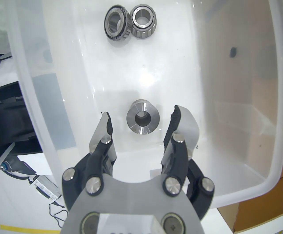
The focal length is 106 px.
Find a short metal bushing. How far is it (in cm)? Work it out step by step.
Pixel: (142, 119)
Endpoints: (130, 107), (155, 129)
Apparent span = √((155 - 130)² + (129 - 107)²) = 33 px
Actual span ≈ 3.8 cm
Distance = focal length · actual span / apparent span = 106 · 3.8 / 33 = 12.2 cm
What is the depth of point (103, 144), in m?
0.083
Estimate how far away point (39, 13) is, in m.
0.138
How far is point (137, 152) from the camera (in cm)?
18.2
